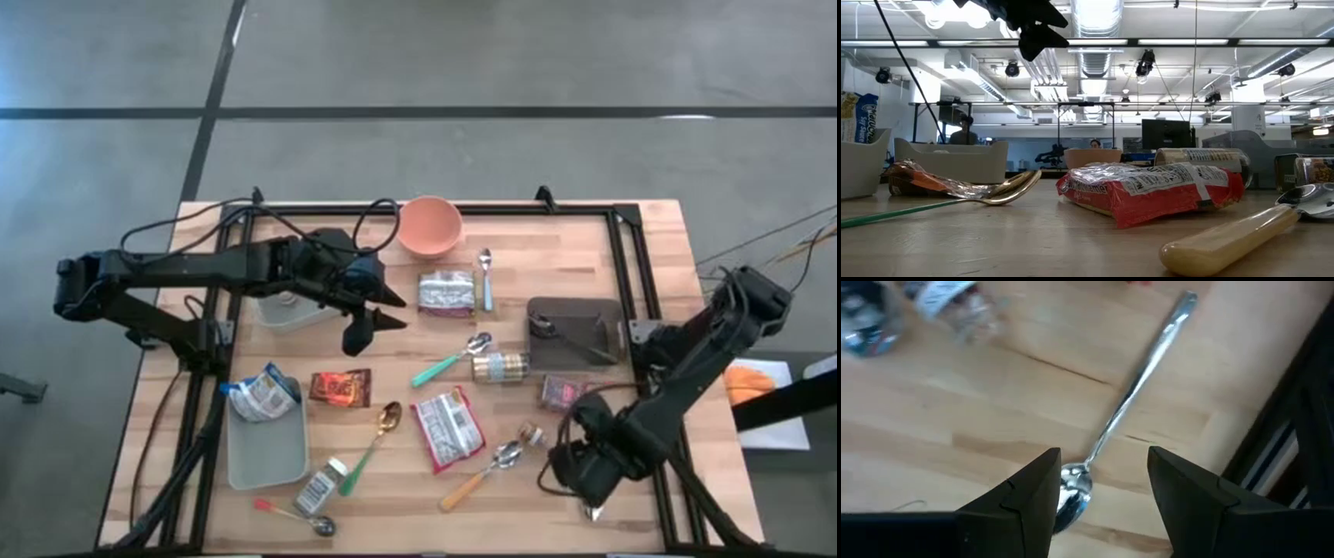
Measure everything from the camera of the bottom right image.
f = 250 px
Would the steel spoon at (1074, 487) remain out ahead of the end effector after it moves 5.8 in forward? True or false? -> False.
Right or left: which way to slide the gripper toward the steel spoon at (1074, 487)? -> Left.
